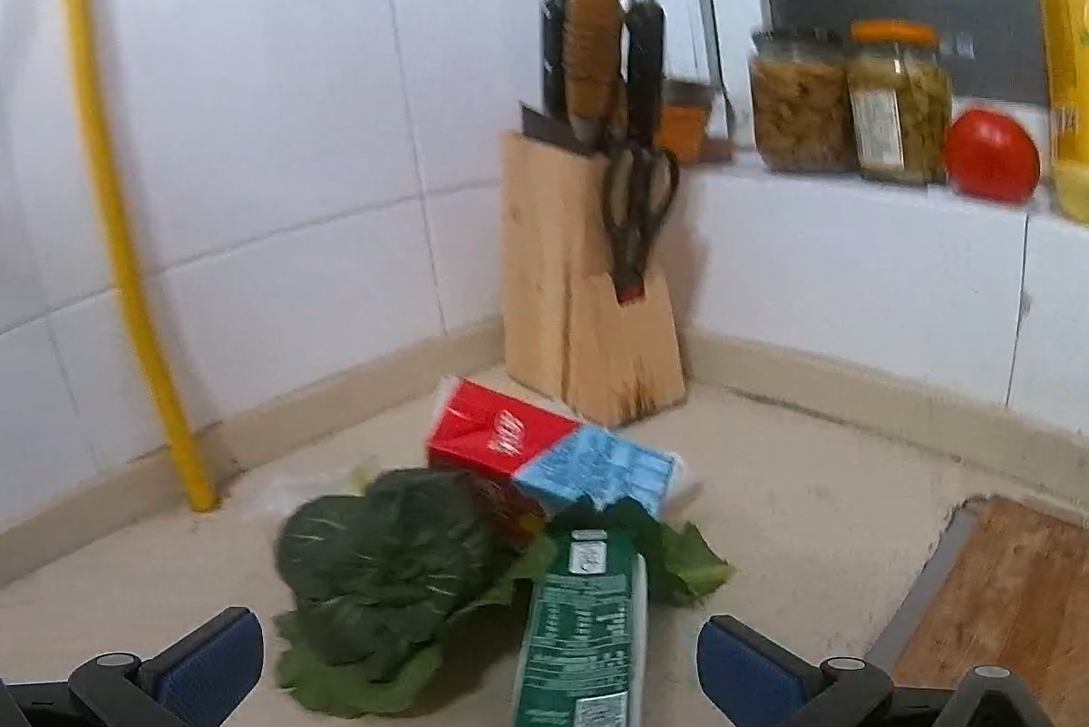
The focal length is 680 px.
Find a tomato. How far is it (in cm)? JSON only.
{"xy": [988, 154], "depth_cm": 30.4}
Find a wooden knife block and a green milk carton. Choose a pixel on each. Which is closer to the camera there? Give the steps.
Wooden knife block: pixel (587, 278), depth ≈ 45.2 cm
Green milk carton: pixel (578, 666), depth ≈ 22.2 cm
Comparison: 22.2 < 45.2
Closer: green milk carton
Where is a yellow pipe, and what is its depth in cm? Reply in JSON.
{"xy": [110, 197], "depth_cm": 38.9}
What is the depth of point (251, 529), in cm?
43.7
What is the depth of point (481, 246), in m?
0.611
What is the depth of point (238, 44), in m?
0.414
